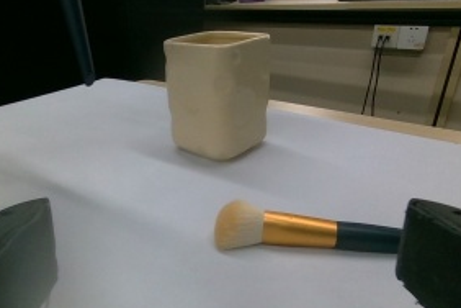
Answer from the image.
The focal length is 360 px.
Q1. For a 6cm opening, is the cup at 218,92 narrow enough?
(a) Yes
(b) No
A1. b

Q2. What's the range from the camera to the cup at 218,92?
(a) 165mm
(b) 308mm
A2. b

